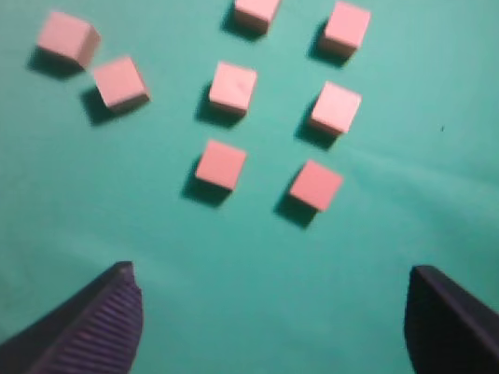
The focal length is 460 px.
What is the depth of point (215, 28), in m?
0.379
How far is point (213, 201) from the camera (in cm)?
36.0
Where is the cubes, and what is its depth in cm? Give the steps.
Pixel: (231, 88)
Opposite edges: (211, 83), (252, 95)
Size in the image = √((252 - 211)² + (95 - 83)²) = 43 px
True size ≈ 3.1 cm
Depth = focal length · true size / size in the image = 460 · 3.1 / 43 = 33.2 cm
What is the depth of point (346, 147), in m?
0.375
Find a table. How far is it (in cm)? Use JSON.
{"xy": [460, 120], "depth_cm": 39.4}
